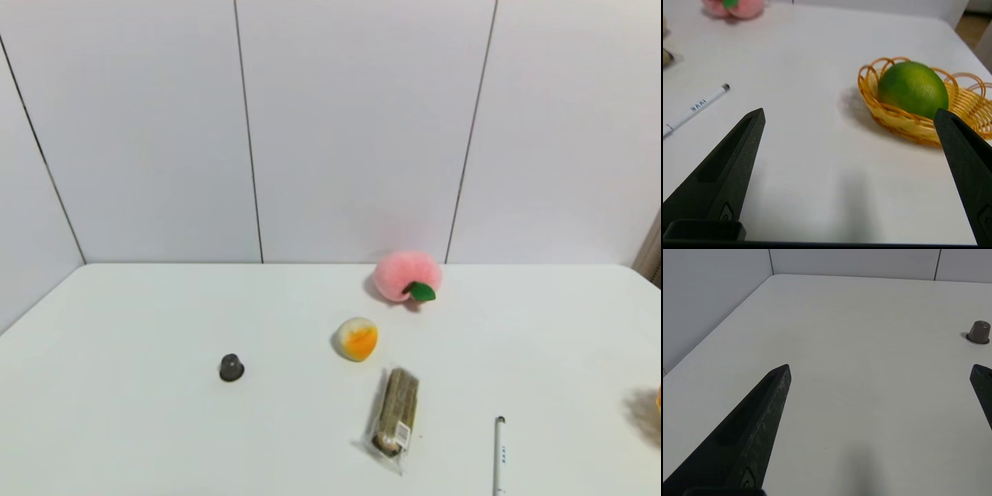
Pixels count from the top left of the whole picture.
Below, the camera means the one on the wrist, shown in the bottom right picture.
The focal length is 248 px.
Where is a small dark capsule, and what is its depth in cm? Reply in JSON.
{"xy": [978, 333], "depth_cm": 37.6}
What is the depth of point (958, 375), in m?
0.328
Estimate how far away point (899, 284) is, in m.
0.572
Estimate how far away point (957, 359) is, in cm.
35.4
